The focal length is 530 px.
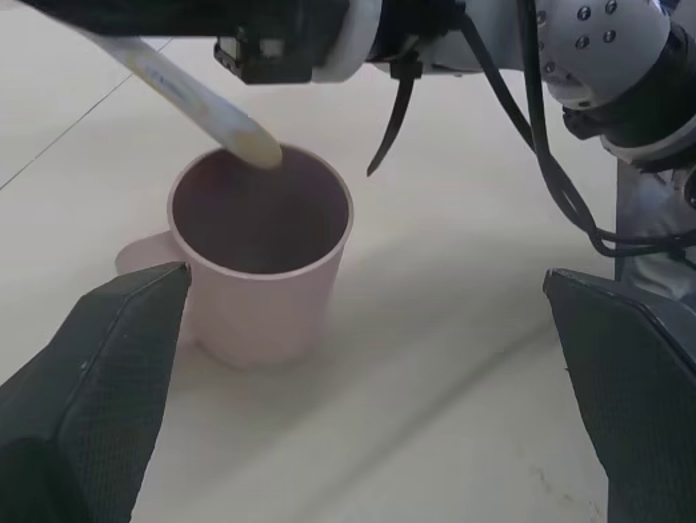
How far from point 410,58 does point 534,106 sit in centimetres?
5.5

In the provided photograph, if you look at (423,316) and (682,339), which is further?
(423,316)

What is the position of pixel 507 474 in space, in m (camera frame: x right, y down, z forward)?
(0.081, 0.108, 0.270)

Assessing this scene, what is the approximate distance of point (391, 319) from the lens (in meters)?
0.310

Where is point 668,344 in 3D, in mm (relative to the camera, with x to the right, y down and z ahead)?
(42, 11, 70)

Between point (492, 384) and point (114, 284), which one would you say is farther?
point (492, 384)

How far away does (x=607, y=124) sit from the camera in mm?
251

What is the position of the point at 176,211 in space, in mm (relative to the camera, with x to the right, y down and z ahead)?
(-69, -20, 209)

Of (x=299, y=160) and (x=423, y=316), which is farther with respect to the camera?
(x=423, y=316)

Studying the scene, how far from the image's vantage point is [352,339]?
299 millimetres

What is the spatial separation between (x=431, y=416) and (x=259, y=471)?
3.66 inches

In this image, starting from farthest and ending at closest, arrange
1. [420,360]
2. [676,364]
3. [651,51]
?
[420,360] > [651,51] > [676,364]

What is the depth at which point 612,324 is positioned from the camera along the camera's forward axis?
0.264 feet

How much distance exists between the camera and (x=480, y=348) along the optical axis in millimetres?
309

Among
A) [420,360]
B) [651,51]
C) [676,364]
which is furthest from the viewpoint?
[420,360]

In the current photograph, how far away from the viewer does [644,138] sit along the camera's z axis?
253 mm

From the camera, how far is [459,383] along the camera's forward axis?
0.294 metres

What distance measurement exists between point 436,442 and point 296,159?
16.0 cm

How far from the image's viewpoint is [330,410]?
27.5 centimetres

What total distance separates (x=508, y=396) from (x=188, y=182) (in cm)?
20.4

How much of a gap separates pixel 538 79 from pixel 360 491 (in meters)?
0.201

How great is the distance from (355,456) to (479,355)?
94 millimetres

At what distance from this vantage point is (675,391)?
0.067 metres
